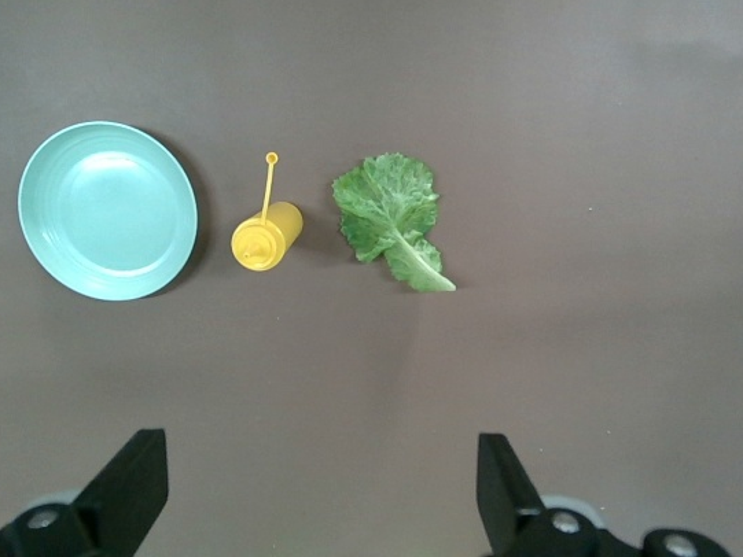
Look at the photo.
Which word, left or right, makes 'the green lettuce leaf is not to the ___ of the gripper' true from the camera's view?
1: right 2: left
2
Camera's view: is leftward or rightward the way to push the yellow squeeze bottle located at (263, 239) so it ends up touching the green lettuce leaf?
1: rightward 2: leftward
1
